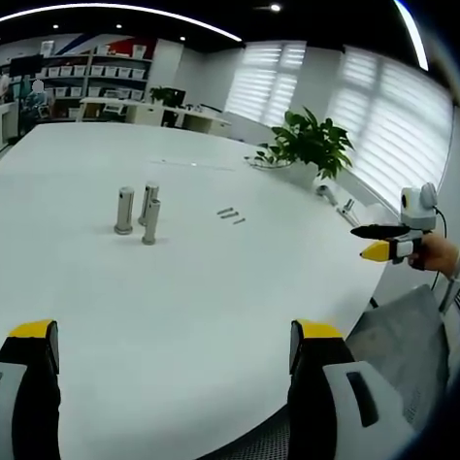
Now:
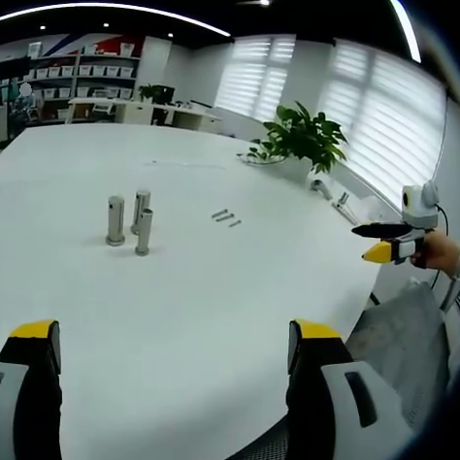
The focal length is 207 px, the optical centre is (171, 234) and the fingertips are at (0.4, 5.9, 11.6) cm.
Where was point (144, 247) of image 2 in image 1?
[150, 237]
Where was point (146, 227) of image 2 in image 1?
[153, 217]
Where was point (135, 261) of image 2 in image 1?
[142, 251]
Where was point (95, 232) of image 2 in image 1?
[103, 221]
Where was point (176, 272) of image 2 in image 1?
[180, 262]
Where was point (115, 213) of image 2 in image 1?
[125, 202]
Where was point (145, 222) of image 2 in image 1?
[152, 212]
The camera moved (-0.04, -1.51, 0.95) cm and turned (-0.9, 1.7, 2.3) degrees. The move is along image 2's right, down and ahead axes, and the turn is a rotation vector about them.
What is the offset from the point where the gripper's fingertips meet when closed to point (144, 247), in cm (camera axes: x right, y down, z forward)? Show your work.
In image 1: (150, 237)
Lens distortion: too large to triangulate
Depth by eye ≈ 26.4 cm
Right of the camera = (x - centre x) · depth / focal length = (144 - 171) · 26.4 / 207 = -3.4 cm
Down from the camera = (y - centre y) · depth / focal length = (247 - 234) · 26.4 / 207 = 1.7 cm
From the fingertips = (right, down, depth) - fingertips = (-3.4, 1.7, 26.4) - (0.4, 5.9, 11.6) = (-3.8, -4.2, 14.8) cm
Between the fingers? no
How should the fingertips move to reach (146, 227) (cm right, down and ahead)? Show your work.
In image 1: (153, 217)
Lens distortion: too large to triangulate
Depth by eye ≈ 24.3 cm
Right of the camera = (x - centre x) · depth / focal length = (146 - 171) · 24.3 / 207 = -2.9 cm
Down from the camera = (y - centre y) · depth / focal length = (227 - 234) · 24.3 / 207 = -0.8 cm
From the fingertips = (right, down, depth) - fingertips = (-2.9, -0.8, 24.3) - (0.4, 5.9, 11.6) = (-3.3, -6.7, 12.7) cm
Between the fingers? no
